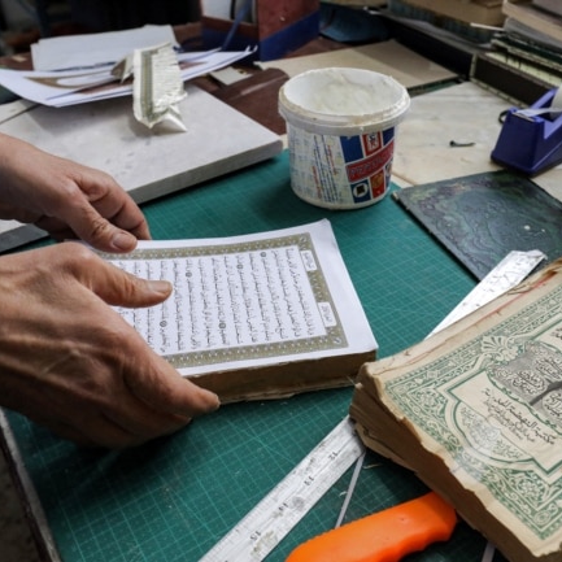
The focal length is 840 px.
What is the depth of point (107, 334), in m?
0.593
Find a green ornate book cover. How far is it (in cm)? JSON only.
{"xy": [519, 227], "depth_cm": 84.0}
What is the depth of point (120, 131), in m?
0.943
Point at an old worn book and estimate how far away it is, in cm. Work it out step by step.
Pixel: (253, 310)
Edges: (105, 256), (373, 336)
Size in the image = √((373 - 105)² + (336 - 256)²) = 280 px
Actual size ≈ 23.7 cm
Depth = focal length · actual size / size in the image = 840 · 23.7 / 280 = 71.1 cm
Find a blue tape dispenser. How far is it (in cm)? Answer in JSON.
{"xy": [552, 127], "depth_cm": 91.2}
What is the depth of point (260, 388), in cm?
67.8
